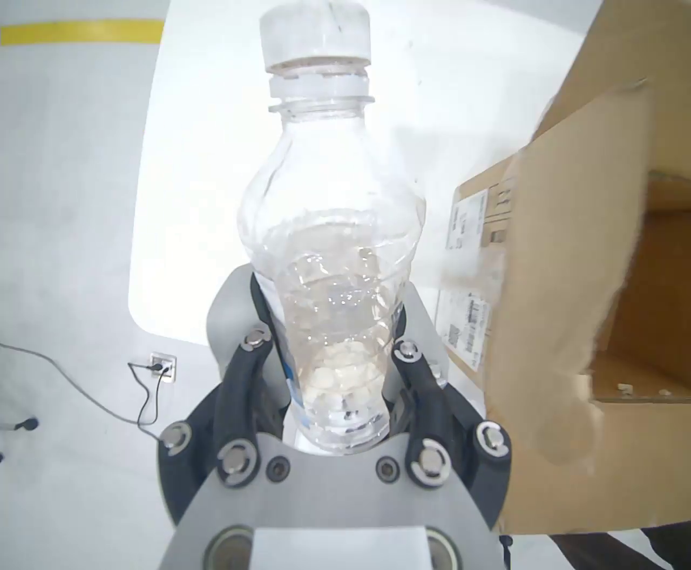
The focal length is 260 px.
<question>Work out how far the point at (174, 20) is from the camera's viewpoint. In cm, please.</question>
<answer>approximately 35.1 cm</answer>
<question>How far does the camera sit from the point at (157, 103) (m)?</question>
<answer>approximately 0.371 m</answer>
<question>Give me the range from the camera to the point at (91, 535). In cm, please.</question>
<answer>approximately 119.5 cm</answer>
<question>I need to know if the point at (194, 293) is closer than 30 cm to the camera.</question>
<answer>nope</answer>
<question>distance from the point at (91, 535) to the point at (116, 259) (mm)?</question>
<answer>approximately 1521 mm</answer>
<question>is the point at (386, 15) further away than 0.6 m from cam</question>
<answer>nope</answer>
